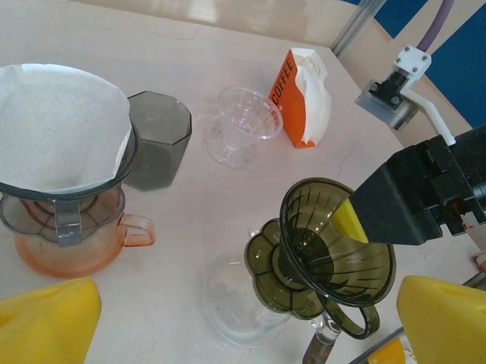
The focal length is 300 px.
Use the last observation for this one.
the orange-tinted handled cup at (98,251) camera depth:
31.0 cm.
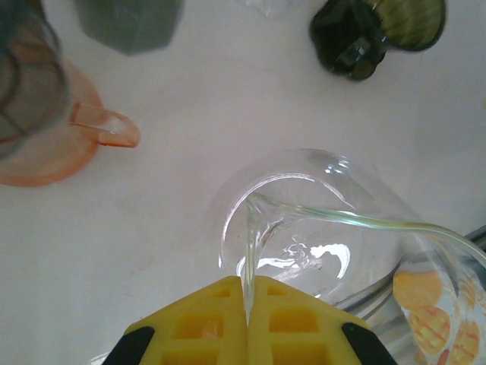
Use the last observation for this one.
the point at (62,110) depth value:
15.9 cm.
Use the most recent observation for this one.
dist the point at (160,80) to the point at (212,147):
7.6 cm.
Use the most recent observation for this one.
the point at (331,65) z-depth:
31.9 cm.
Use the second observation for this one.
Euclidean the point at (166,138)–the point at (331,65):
19.2 cm.
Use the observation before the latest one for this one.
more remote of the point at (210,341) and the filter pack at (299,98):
The filter pack at (299,98).
